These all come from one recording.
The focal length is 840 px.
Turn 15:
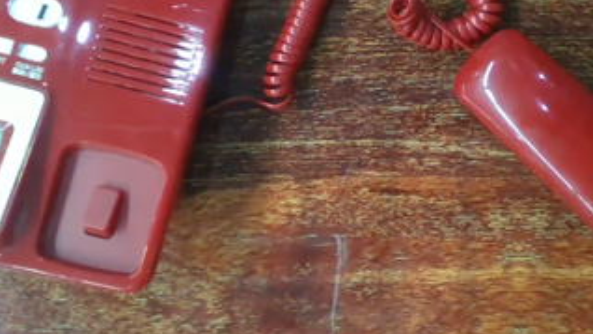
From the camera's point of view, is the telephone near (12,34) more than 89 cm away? no
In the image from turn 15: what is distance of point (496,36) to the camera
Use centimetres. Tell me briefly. Estimated at 39.0 cm.
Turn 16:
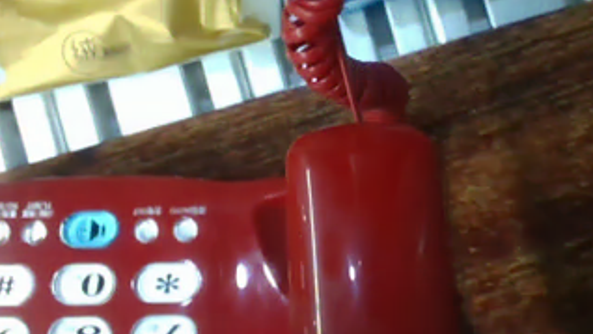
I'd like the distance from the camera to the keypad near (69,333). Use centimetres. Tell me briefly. It's roughly 32.4 cm from the lens.
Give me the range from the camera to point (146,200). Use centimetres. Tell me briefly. 33.2 cm, roughly.
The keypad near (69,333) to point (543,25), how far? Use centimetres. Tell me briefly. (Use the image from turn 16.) It comes to 21.6 cm.
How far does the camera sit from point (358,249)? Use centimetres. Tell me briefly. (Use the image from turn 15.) The camera is 42.4 cm from point (358,249).
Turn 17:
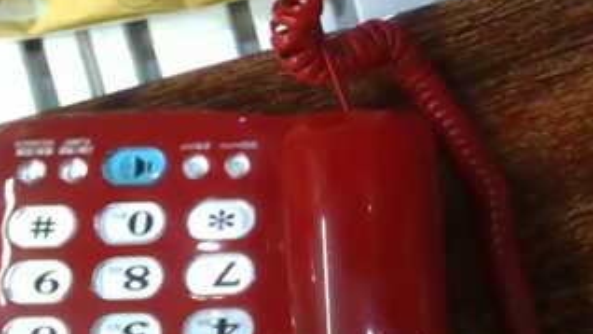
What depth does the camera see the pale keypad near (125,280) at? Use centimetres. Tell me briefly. I'd say 30.0 cm.
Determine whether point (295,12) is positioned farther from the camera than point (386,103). no
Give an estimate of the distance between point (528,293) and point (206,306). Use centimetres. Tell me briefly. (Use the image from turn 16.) 12.6 cm or so.
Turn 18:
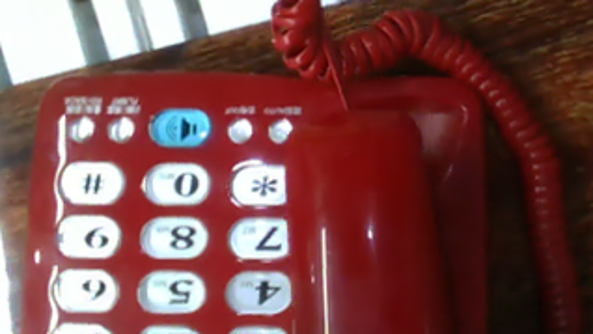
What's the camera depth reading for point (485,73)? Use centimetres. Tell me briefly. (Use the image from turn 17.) The depth is 32.1 cm.
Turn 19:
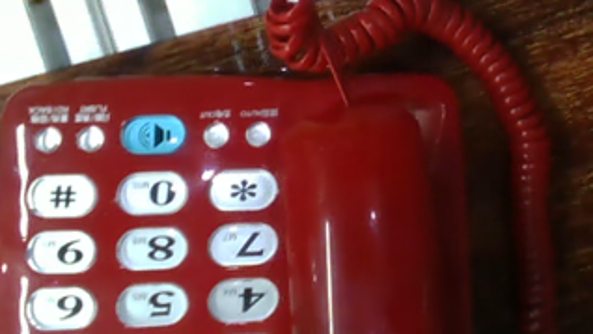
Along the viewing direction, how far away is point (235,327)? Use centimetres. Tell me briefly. About 29.6 cm from the camera.
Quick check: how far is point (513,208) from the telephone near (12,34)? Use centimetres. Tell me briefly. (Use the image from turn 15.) It's about 24.9 cm.
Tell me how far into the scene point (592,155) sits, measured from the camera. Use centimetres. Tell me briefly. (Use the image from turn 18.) About 31.0 cm from the camera.
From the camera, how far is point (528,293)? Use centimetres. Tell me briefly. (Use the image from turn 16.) 33.2 cm or so.
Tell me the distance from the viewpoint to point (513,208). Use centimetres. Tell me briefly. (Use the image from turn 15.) Its depth is about 41.5 cm.
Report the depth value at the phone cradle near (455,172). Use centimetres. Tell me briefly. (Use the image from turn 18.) 29.5 cm from the camera.
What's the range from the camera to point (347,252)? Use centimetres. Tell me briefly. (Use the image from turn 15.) That's 42.5 cm.
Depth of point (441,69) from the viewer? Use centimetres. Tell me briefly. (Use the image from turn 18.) Its depth is about 30.9 cm.
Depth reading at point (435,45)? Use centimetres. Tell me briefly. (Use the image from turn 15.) Around 40.3 cm.
